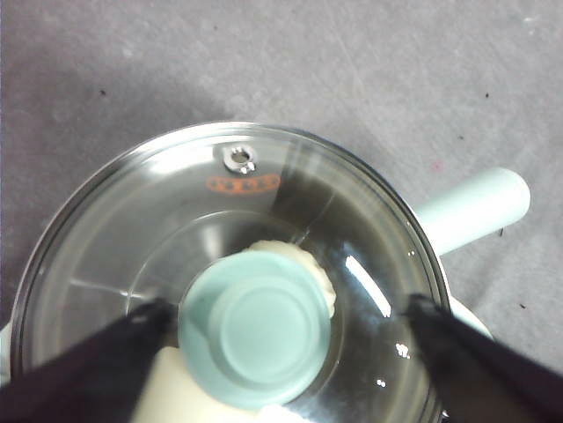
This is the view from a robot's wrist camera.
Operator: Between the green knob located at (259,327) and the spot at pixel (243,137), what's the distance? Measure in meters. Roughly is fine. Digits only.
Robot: 0.09
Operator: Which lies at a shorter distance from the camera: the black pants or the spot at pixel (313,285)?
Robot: no black pants visible
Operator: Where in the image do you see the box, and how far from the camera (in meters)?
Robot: not found
